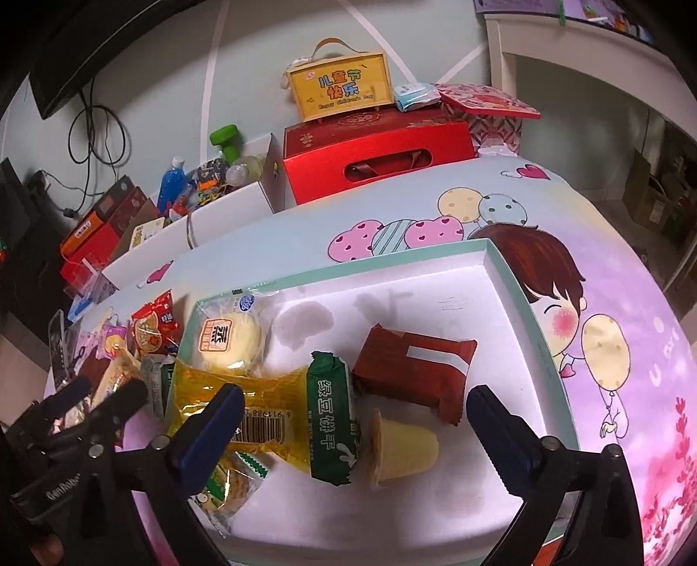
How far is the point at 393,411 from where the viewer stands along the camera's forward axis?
17.2 cm

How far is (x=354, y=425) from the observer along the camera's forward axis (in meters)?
0.140

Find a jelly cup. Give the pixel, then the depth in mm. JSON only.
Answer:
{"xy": [404, 448], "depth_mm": 131}

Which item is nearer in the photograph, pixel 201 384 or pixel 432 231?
pixel 201 384

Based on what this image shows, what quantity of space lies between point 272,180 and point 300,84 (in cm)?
22.5

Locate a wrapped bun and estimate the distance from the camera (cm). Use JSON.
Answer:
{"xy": [230, 343], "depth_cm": 18.9}

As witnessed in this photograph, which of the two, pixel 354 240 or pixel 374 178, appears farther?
pixel 374 178

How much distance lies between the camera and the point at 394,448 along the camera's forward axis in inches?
5.07

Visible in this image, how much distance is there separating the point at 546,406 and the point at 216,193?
2.169 feet

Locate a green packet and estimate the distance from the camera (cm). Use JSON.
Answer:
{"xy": [330, 418], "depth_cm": 13.7}

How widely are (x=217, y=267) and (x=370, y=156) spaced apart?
0.291 m

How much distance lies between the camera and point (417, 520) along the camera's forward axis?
0.125m

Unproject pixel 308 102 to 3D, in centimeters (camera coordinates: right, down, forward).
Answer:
(-9.2, -42.1, 42.9)

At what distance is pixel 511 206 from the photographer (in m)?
0.250

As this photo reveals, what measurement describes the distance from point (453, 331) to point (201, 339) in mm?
200

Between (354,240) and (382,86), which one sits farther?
(382,86)

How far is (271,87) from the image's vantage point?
0.447 metres

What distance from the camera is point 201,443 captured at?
67 mm

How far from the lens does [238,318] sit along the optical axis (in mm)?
202

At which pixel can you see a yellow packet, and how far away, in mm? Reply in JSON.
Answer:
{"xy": [261, 405], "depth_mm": 147}

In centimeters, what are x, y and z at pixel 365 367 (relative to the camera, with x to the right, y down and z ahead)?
(0.8, 3.9, 16.9)

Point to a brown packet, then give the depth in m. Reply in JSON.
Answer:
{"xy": [409, 370], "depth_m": 0.161}
